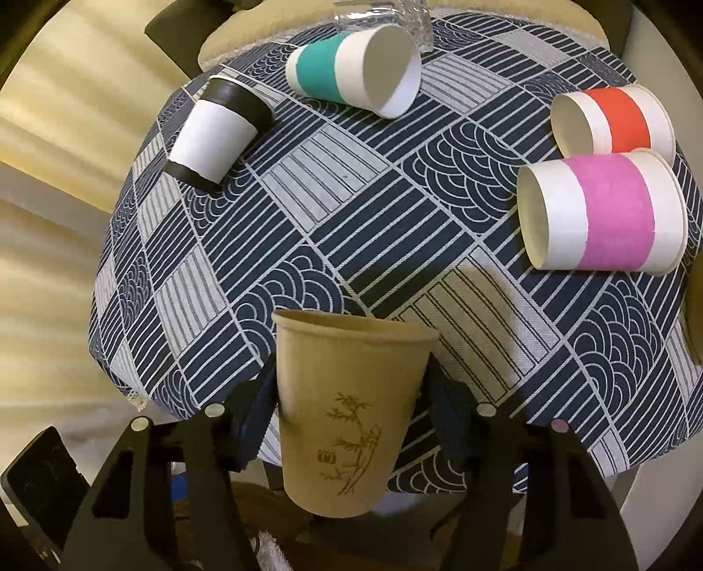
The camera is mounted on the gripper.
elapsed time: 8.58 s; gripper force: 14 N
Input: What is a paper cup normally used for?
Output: A paper cup is normally used for holding drinks.
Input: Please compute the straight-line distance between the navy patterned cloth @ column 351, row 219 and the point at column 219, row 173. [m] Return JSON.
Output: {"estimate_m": 0.125}
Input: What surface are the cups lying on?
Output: They are lying on a table covered with a navy and white patterned cloth.
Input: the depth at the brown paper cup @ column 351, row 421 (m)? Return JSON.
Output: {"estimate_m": 0.083}
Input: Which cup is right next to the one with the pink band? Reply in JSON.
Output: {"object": "cup with a pink band", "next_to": "cup with a red-orange band"}
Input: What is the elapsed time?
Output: The elapsed time is 8.58 s.
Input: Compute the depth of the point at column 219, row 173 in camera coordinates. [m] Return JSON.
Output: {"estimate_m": 0.193}
